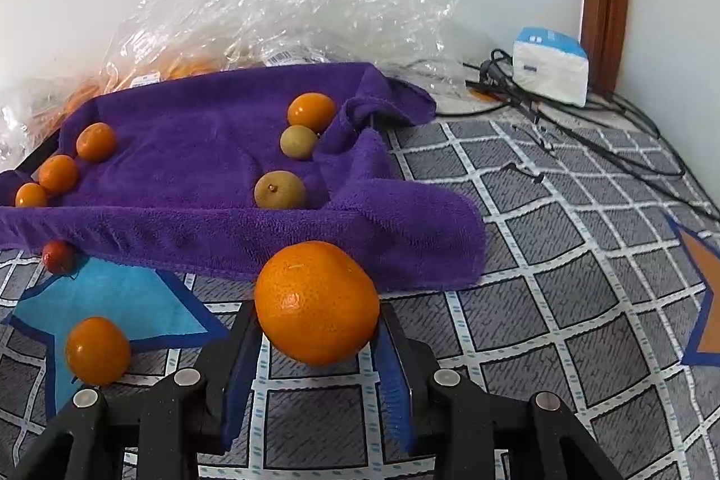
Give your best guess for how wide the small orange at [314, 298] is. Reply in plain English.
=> 40 mm, roughly.
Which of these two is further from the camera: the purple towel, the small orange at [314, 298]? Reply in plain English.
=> The purple towel is further.
